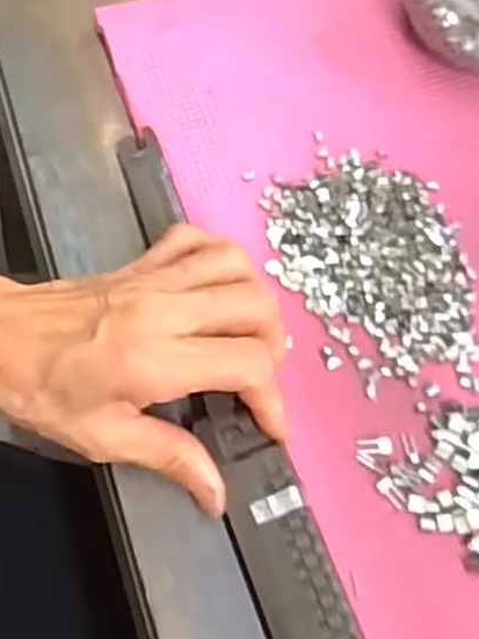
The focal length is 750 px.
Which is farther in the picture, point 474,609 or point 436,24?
point 436,24

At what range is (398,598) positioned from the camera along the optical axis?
1.105 ft

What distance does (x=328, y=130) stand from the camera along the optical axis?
1.283 feet

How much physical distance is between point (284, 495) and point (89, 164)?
17.9 cm

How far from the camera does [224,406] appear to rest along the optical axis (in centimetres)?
32.6

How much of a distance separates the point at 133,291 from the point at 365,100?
183mm

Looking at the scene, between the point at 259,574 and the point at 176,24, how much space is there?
10.52 inches

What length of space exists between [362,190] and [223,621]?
19.9 centimetres

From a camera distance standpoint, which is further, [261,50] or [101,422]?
[261,50]

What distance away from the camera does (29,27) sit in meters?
0.389

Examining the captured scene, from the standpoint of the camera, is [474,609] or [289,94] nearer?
[474,609]

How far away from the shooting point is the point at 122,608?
1.831 ft

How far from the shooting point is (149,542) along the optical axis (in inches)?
13.04

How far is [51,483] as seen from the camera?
55.2 cm

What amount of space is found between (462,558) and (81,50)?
11.89 inches

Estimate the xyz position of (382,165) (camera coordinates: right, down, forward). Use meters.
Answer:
(0.072, -0.081, 0.394)

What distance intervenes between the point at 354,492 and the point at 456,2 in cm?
24.9

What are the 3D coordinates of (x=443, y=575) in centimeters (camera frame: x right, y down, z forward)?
(7.8, 9.8, 34.3)

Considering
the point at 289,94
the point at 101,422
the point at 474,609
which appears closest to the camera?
the point at 101,422

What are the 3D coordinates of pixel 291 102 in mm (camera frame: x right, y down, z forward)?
(27, -115, 390)

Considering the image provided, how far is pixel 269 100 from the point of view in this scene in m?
0.386

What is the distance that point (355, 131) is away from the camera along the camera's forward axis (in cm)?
39.4

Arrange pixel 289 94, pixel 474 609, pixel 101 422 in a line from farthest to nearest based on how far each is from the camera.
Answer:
pixel 289 94, pixel 474 609, pixel 101 422
